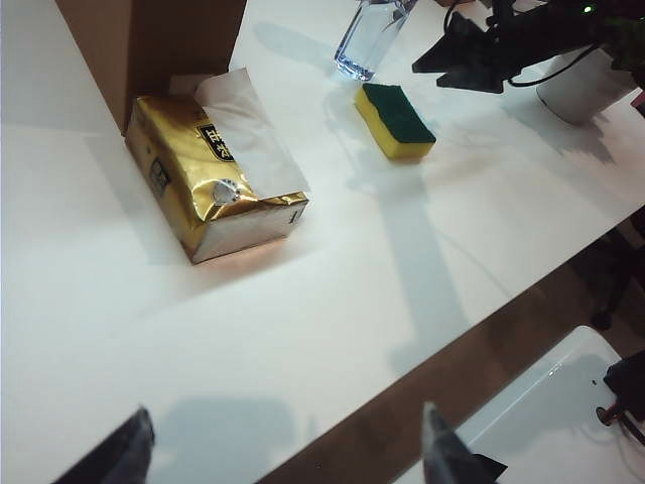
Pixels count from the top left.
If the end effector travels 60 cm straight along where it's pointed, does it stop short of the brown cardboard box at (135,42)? no
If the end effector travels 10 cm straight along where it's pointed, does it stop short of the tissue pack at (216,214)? yes
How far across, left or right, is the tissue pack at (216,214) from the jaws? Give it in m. 0.079 left
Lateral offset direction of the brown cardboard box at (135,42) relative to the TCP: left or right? left
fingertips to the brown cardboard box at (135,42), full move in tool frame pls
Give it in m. 0.140 left, then 0.044 up, then 0.309 forward
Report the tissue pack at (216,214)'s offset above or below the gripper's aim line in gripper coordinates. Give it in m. 0.068 down
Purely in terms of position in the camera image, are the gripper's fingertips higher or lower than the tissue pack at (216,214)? lower
